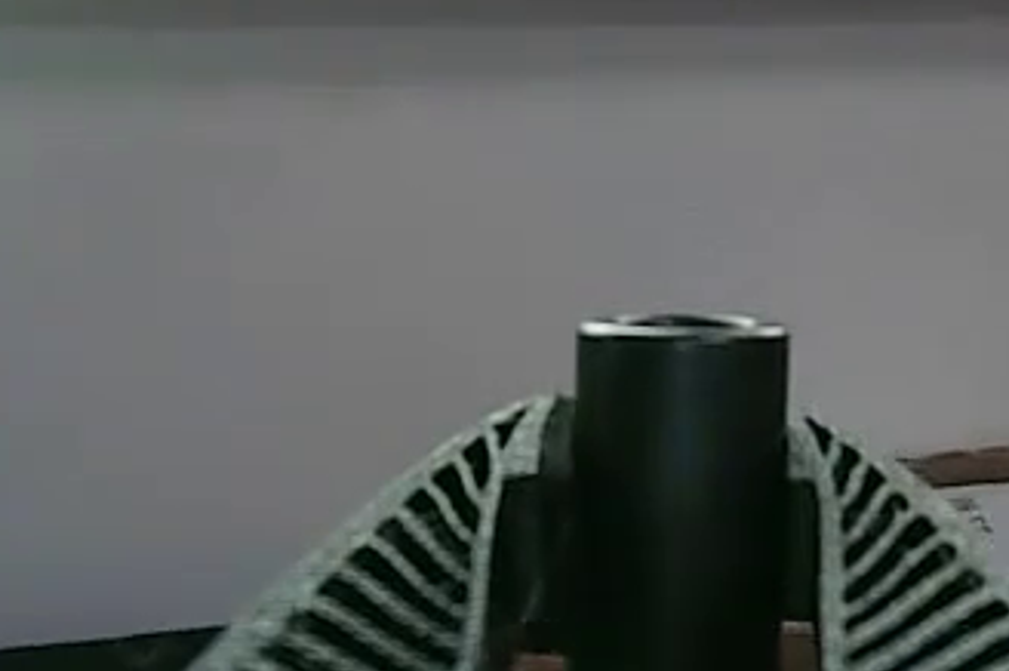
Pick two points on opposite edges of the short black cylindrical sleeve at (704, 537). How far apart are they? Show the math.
Physical size ≈ 2.0 cm
Edges: (570, 533), (785, 541)
Size in pixels = √((785 − 570)² + (541 − 533)²) = 215 px
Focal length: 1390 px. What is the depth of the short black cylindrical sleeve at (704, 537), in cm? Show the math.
Depth = focal length × physical size ÷ size in pixels = 1390 × 2.0 ÷ 215 = 12.9 cm
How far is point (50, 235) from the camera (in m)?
0.474
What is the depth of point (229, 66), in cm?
46.7
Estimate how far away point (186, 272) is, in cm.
48.5
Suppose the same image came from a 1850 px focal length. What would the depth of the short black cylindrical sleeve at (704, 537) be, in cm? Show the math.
Depth = focal length × physical size ÷ size in pixels = 1850 × 2.0 ÷ 215 = 17.2 cm
